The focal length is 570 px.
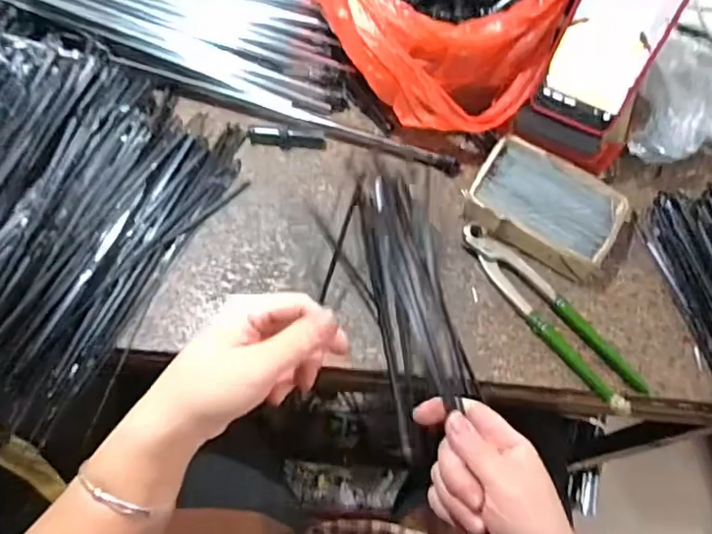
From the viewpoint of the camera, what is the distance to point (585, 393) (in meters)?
0.48

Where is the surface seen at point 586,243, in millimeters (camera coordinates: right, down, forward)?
(207, -21, 511)

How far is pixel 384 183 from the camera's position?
47.2 centimetres

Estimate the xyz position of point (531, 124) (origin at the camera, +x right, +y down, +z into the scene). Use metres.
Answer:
(0.164, -0.134, 0.534)

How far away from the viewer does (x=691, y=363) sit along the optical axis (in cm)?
49.7

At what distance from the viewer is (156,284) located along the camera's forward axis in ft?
1.60

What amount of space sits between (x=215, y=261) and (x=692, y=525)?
47.14 inches

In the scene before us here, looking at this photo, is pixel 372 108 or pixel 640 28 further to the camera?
pixel 372 108

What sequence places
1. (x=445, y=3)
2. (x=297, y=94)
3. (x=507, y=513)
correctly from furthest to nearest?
(x=297, y=94) > (x=445, y=3) > (x=507, y=513)

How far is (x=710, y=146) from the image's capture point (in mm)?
553

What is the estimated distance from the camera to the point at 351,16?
1.658 feet

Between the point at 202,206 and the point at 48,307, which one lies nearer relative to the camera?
the point at 48,307

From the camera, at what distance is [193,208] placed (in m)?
0.52

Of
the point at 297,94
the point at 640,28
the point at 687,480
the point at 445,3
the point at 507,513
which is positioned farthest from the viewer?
the point at 687,480

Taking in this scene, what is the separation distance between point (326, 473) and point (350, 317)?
2.547 feet

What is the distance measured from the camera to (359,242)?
47.6 cm

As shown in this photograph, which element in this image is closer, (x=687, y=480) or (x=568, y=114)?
(x=568, y=114)

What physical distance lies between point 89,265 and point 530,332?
0.38 m

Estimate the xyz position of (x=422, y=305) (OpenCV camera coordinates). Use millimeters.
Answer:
(55, 32, 474)

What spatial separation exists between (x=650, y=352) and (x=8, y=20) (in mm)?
668

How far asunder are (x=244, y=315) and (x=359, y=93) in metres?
0.34

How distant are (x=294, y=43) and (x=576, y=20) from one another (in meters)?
0.28

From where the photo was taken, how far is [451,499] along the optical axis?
353 mm
